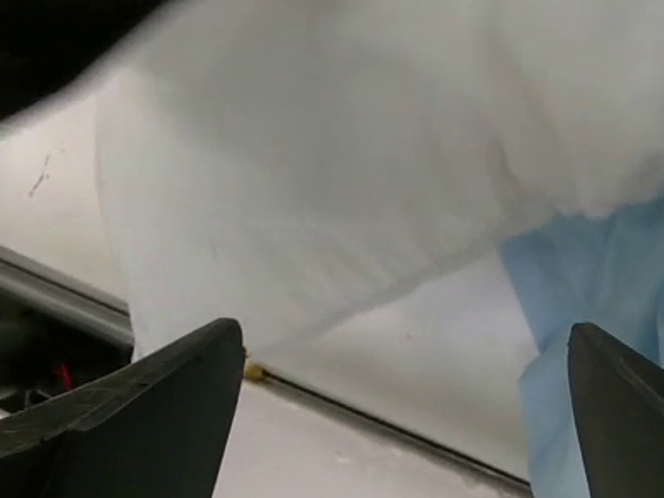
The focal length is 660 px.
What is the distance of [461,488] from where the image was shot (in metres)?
0.419

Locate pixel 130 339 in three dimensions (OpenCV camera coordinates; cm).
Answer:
(-15.8, 7.1, 54.1)

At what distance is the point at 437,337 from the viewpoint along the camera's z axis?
1.370 ft

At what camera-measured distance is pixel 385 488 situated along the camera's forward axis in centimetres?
44.6

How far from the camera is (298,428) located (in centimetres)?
47.4

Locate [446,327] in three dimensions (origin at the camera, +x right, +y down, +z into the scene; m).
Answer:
(0.072, 0.050, 0.414)

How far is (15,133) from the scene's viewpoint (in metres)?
0.575

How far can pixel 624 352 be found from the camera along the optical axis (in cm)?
11.4

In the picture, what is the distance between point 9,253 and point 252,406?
266 mm

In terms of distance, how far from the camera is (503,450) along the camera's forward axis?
0.405 meters

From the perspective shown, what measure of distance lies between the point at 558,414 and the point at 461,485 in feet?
0.279

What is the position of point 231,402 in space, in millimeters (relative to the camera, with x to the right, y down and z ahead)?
(-22, 34, 146)

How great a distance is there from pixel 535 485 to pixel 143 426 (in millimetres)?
346

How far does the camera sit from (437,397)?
423 millimetres

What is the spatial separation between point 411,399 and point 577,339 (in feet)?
0.994

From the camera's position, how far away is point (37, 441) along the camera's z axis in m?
0.084

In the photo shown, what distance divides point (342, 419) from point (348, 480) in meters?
0.044
